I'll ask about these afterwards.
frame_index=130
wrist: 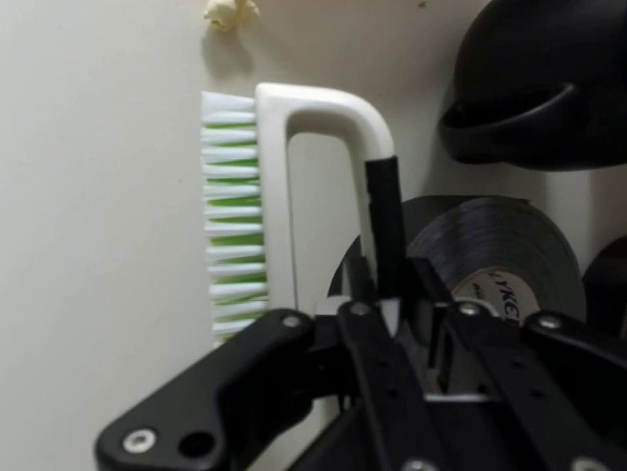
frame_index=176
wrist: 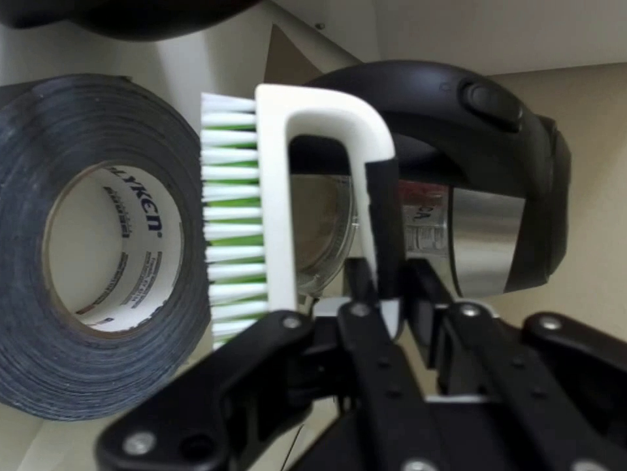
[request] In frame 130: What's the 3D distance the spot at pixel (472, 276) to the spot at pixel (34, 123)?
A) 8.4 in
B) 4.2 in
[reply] A
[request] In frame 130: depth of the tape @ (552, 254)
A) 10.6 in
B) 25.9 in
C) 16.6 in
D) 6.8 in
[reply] A
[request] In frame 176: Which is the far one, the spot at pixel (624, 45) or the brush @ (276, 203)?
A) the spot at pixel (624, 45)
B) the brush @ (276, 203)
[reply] A
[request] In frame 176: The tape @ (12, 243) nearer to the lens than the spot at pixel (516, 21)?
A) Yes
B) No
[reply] A
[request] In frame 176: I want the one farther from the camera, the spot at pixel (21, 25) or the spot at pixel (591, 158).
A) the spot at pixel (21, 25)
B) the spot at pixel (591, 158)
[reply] B
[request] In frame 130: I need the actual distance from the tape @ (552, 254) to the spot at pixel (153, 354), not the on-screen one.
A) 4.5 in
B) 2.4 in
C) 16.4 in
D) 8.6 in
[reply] D
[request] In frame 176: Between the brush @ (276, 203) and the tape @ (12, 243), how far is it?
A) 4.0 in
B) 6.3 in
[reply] A
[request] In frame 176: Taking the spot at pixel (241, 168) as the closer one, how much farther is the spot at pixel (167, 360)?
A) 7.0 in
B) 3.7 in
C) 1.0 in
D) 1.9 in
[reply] B
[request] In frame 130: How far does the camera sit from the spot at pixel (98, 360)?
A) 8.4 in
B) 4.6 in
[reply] A
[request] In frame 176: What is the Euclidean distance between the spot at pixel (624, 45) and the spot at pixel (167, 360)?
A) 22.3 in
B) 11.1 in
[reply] A
